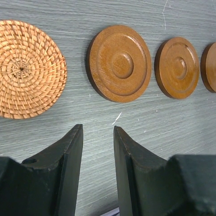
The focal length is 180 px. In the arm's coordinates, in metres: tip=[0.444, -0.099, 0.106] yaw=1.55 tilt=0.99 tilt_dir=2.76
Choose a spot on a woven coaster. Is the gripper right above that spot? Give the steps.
Woven coaster: at (13, 69)
Going straight down, the gripper lands at: (65, 122)
Error right in the picture ≈ -0.061 m
Error up in the picture ≈ 0.060 m
Picture right, in the arm's axes = (cos(yaw), sin(yaw)) = (cos(1.55), sin(1.55)) = (0.021, 1.000)
Picture up, in the arm's axes = (-sin(yaw), cos(yaw)) = (-1.000, 0.021)
Move = error right * picture right + error up * picture up = -0.061 * (0.021, 1.000) + 0.060 * (-1.000, 0.021) = (-0.061, -0.060) m
Target = tip + move = (0.444, -0.099) + (-0.061, -0.060) = (0.383, -0.159) m
Distance to move = sqrt((-0.061)^2 + (-0.060)^2) = 0.086 m
Lined up (within 0.02 m)? 0.086 >= 0.02, so no
